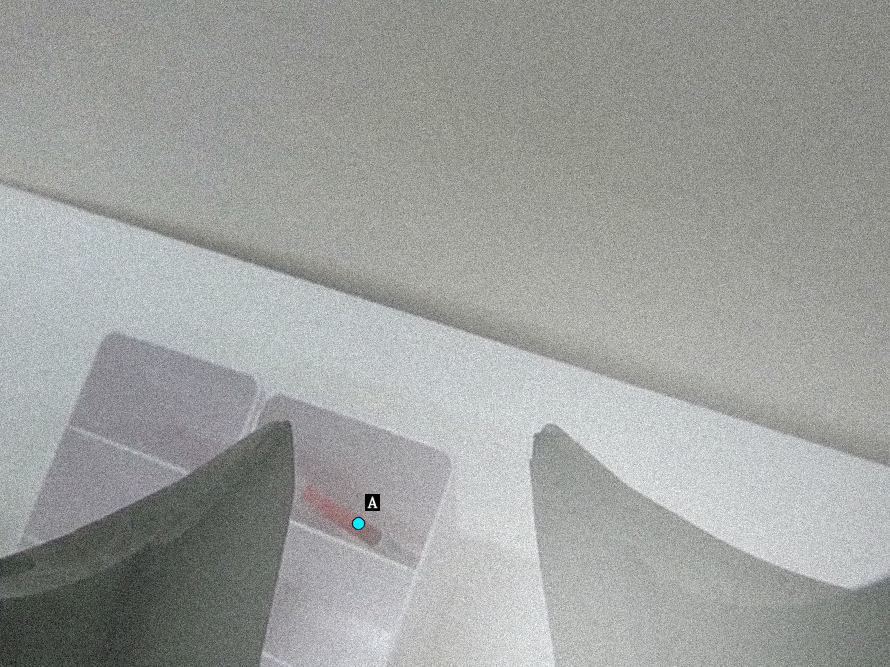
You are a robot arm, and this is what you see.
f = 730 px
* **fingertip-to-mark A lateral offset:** left 35 mm
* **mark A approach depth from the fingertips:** 83 mm
